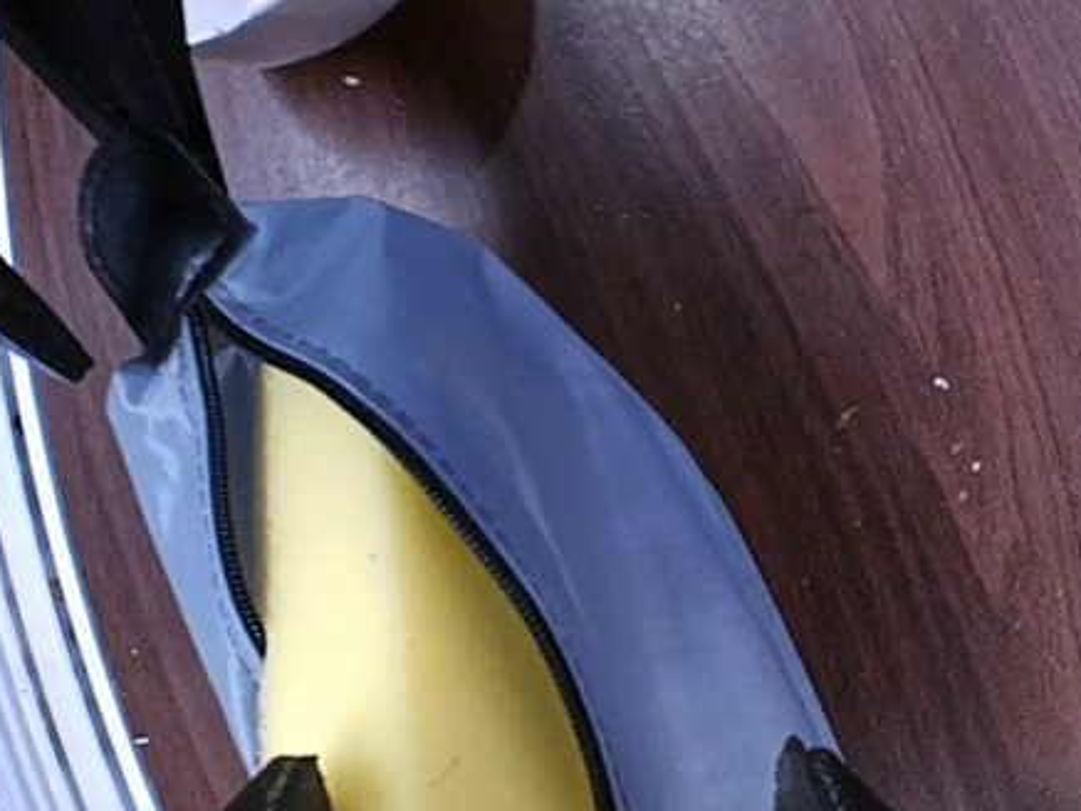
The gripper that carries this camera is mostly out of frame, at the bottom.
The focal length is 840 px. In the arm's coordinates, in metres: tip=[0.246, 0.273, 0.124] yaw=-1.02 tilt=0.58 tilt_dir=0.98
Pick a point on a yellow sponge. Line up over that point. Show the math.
Yellow sponge: at (406, 671)
Going straight down, the gripper lands at: (553, 794)
Gap right in the image ≈ -0.017 m
Gap up in the image ≈ 0.016 m
Image right, in the arm's axes = (cos(yaw), sin(yaw)) = (cos(-1.02), sin(-1.02)) = (0.523, -0.852)
Image up, in the arm's axes = (-sin(yaw), cos(yaw)) = (0.852, 0.523)
Move = gap right × image right + gap up × image up = -0.017 × (0.523, -0.852) + 0.016 × (0.852, 0.523) = (0.005, 0.023) m
New position = tip + move = (0.246, 0.273) + (0.005, 0.023) = (0.251, 0.296) m
Length of the move = √(0.005² + 0.023²) = 0.024 m
Lined up before the move (within 0.02 m)? 0.024 ≥ 0.02, so no
